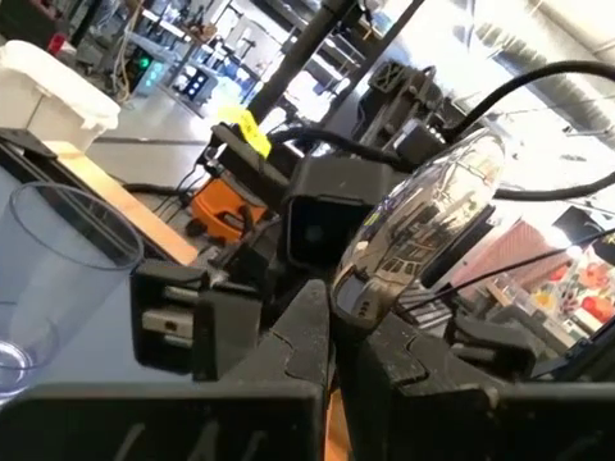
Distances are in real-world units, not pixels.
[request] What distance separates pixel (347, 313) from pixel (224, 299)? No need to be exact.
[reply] 11 cm
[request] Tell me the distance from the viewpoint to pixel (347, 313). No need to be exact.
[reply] 8 cm
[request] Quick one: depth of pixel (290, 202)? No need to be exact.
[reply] 18 cm
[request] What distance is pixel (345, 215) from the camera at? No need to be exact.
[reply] 18 cm
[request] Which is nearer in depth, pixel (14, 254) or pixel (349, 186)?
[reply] pixel (349, 186)
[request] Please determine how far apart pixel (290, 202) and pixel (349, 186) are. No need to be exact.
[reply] 3 cm
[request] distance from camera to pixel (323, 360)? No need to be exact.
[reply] 7 cm
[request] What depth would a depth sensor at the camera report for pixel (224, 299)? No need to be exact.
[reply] 18 cm
